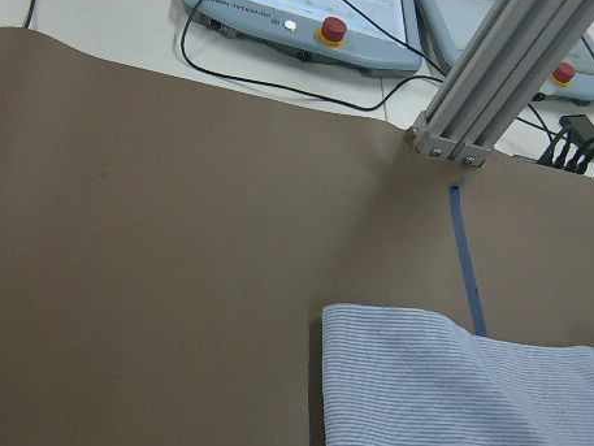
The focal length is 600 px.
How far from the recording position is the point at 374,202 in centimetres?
47.9

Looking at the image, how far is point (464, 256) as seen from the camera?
1.556ft

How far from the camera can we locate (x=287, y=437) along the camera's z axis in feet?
1.14

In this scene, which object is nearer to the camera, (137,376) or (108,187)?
(137,376)

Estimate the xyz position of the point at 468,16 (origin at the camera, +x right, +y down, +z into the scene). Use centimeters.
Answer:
(24.6, -29.6, 87.1)

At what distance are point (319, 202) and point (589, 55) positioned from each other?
0.66 meters

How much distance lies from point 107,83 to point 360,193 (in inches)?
8.33

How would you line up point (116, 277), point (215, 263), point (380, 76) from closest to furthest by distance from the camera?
point (116, 277)
point (215, 263)
point (380, 76)

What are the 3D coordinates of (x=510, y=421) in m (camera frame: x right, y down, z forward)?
(0.133, 0.124, 0.371)

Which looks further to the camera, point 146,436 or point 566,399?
point 566,399

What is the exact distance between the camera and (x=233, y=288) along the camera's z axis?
39.3 centimetres

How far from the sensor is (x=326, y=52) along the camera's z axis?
714 millimetres

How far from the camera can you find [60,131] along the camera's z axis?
1.394 ft

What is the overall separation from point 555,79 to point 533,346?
0.52 meters

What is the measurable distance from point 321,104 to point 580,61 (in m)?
0.45

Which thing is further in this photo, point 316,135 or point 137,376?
point 316,135

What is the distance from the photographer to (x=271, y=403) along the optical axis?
0.35m

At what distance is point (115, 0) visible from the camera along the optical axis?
2.271 feet

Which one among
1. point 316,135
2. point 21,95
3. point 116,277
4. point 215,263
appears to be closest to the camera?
point 116,277

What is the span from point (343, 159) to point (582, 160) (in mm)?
353

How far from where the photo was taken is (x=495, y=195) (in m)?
0.53

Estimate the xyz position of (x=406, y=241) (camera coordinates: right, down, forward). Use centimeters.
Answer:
(8.4, 1.4, 46.5)

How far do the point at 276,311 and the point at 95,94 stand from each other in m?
0.21
